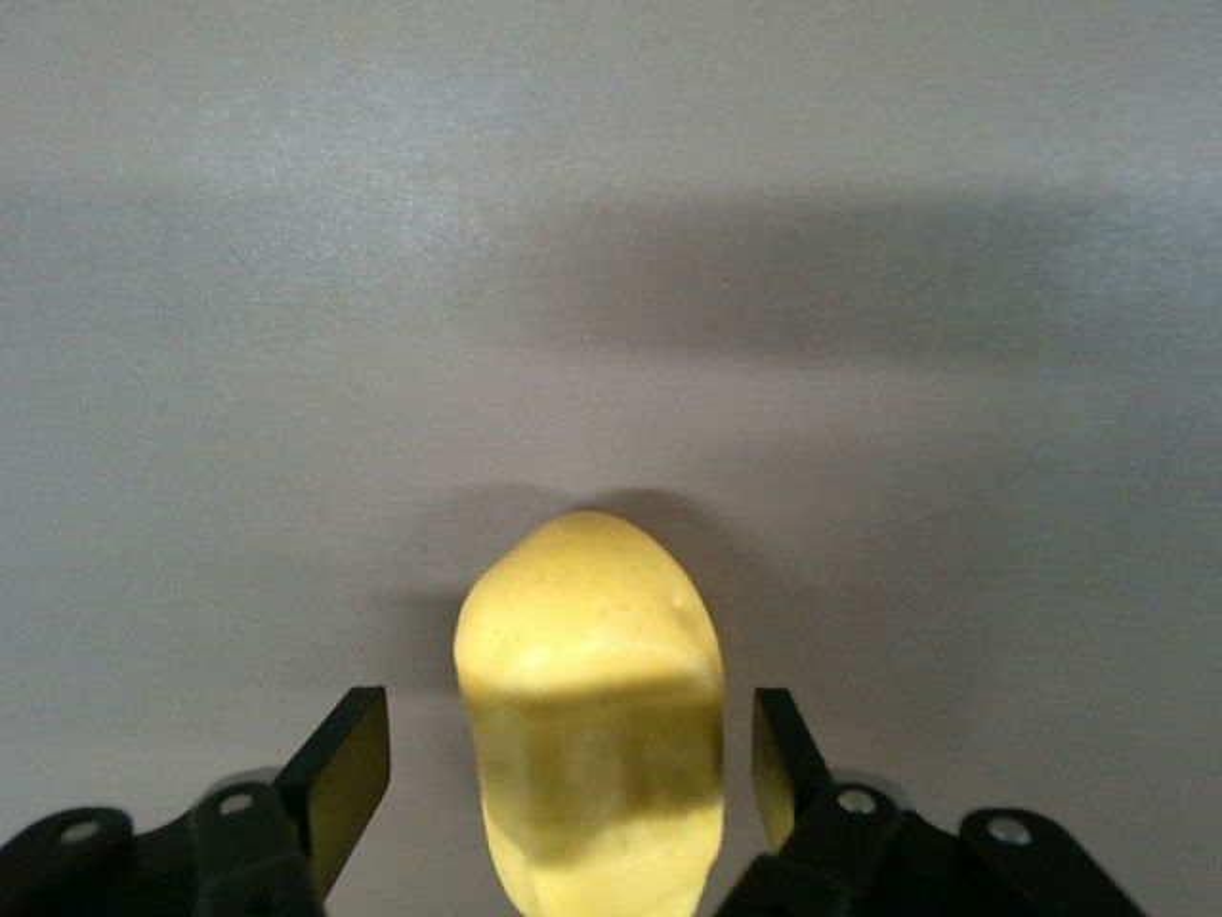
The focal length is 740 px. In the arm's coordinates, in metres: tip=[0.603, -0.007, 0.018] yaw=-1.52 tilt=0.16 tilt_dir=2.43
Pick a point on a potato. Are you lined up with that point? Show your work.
Potato: pixel (592, 719)
Spot straight below the gripper: (570, 746)
Error right in the image ≈ 0.011 m
Error up in the image ≈ 0.028 m
Image right, in the arm's axes = (cos(yaw), sin(yaw)) = (cos(-1.52), sin(-1.52)) = (0.051, -0.999)
Image up, in the arm's axes = (-sin(yaw), cos(yaw)) = (0.999, 0.051)
Move = error right × image right + error up × image up = 0.011 × (0.051, -0.999) + 0.028 × (0.999, 0.051) = (0.029, -0.010) m
Target = tip + move = (0.603, -0.007) + (0.029, -0.010) = (0.632, -0.017) m
Distance to move = √(0.029² + (-0.010)²) = 0.031 m
Lined up (within 0.02 m)? 0.031 ≥ 0.02, so no
